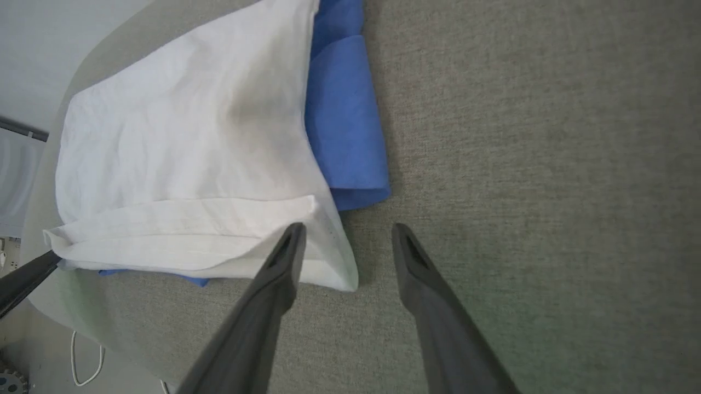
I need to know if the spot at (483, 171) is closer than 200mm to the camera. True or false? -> true
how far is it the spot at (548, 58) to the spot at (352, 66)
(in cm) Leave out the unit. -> 8.7
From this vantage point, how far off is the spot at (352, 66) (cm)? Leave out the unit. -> 14.1
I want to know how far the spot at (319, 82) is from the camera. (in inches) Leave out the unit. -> 6.0
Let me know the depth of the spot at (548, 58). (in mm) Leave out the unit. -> 106
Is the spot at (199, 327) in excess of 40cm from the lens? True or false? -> false
